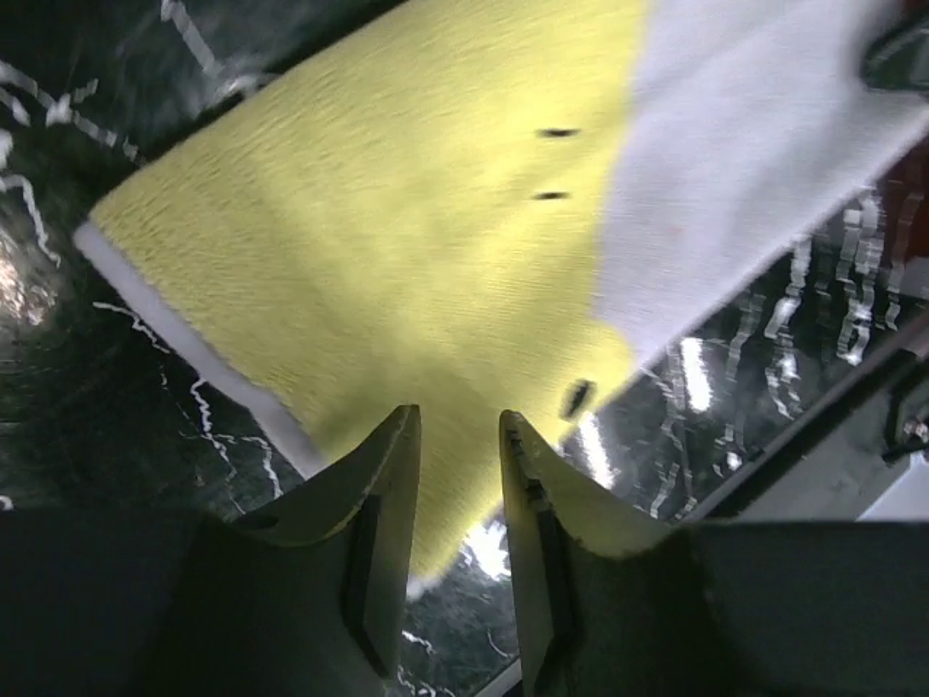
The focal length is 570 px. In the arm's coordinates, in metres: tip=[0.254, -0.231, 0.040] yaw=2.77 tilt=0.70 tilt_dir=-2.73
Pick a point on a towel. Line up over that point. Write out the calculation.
Towel: pixel (472, 214)
Spot straight below the gripper: (444, 413)
Gap right in the image ≈ 0.013 m
Gap up in the image ≈ 0.053 m
Image right, in the arm's axes = (cos(yaw), sin(yaw)) = (cos(2.77), sin(2.77)) = (-0.932, 0.363)
Image up, in the arm's axes = (-sin(yaw), cos(yaw)) = (-0.363, -0.932)
Move = gap right · image right + gap up · image up = 0.013 · (-0.932, 0.363) + 0.053 · (-0.363, -0.932) = (-0.031, -0.045) m
New position = tip + move = (0.254, -0.231) + (-0.031, -0.045) = (0.223, -0.276) m
Length of the move = √((-0.031)² + (-0.045)²) = 0.055 m
Lined up already (within 0.02 m)? 0.055 ≥ 0.02, so no
